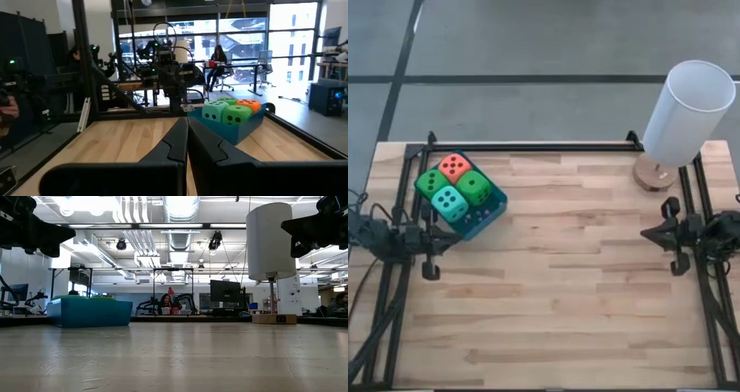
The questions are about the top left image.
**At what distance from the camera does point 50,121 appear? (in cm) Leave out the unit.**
78.0

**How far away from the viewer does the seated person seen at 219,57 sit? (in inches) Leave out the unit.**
169.5

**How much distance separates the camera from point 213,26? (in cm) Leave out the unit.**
460.4

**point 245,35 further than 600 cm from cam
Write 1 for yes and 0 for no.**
0

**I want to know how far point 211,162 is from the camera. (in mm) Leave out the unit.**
64

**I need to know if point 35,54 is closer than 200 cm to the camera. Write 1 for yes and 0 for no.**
0

